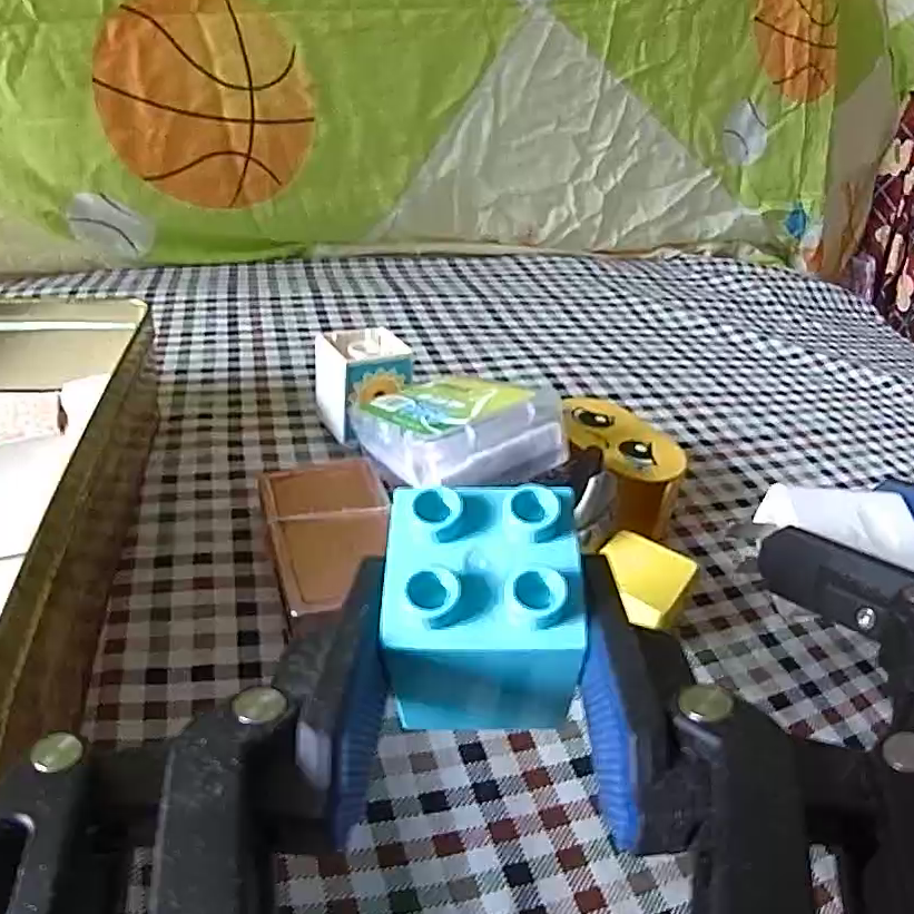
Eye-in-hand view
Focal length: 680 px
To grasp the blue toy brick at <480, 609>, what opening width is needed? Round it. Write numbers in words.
three centimetres
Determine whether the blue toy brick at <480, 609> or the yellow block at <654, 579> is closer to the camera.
the blue toy brick
